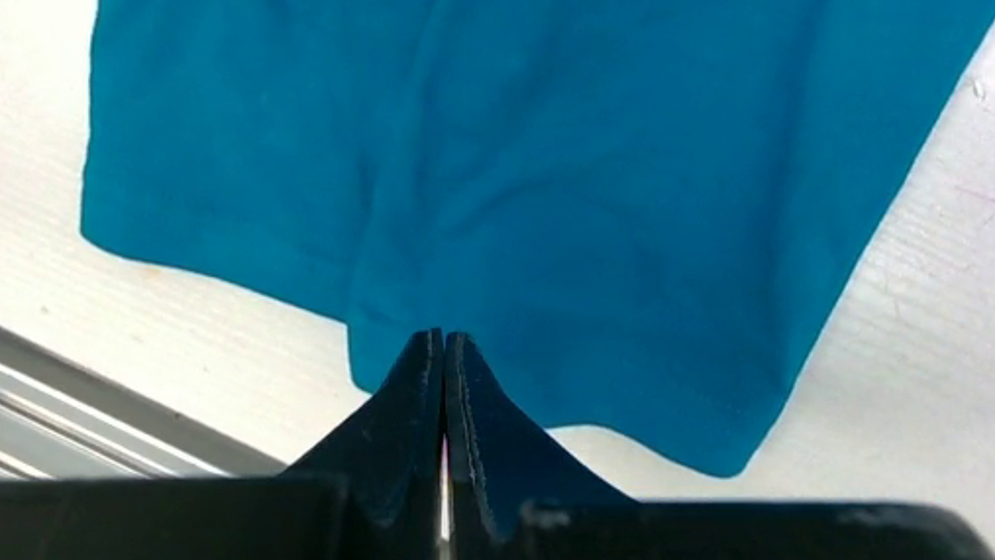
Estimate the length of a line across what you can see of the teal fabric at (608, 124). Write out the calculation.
Physical size ≈ 20.0 cm
Endpoints: (91, 124), (931, 124)
Size in the image = 931 - 91 = 840 px
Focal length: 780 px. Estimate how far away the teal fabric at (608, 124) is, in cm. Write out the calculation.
Depth = focal length × physical size / size in the image = 780 × 20.0 / 840 = 18.6 cm
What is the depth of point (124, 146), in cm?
20.3
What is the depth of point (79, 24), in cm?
20.7
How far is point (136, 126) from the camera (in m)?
0.20
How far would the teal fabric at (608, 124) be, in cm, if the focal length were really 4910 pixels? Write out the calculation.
Depth = focal length × physical size / size in the image = 4910 × 20.0 / 840 = 116.9 cm
